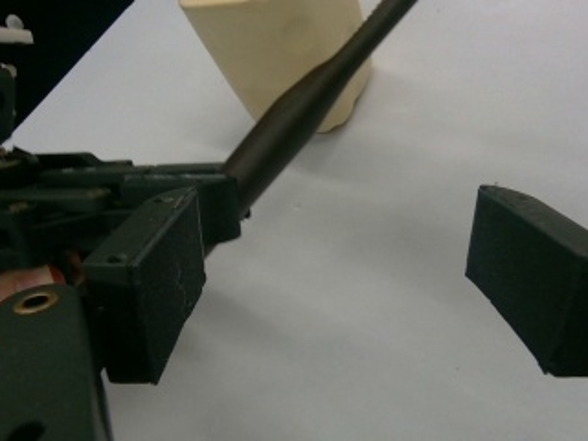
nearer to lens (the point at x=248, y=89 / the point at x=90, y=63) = the point at x=248, y=89
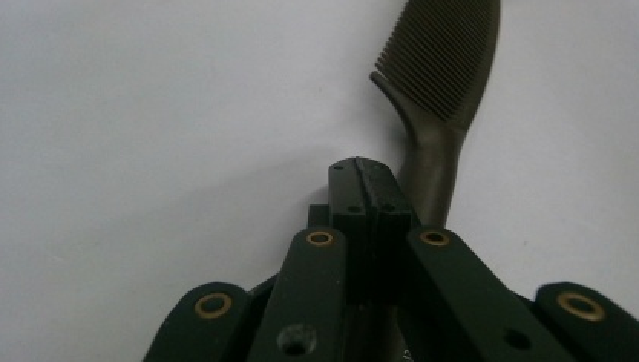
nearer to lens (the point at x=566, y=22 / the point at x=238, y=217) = the point at x=238, y=217
